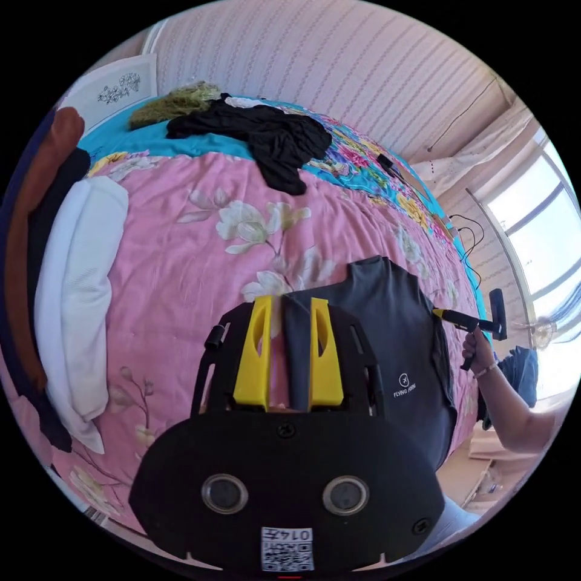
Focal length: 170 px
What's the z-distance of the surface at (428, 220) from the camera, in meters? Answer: The depth is 0.646 m.
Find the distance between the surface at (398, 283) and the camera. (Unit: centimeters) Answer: About 32.6 cm.
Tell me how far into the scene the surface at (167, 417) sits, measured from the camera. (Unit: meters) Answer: I'd estimate 0.129 m.
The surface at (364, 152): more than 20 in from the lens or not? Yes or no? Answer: yes
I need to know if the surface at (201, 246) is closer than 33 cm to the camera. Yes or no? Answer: yes
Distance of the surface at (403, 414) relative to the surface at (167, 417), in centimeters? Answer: I'd say 36.6 cm.
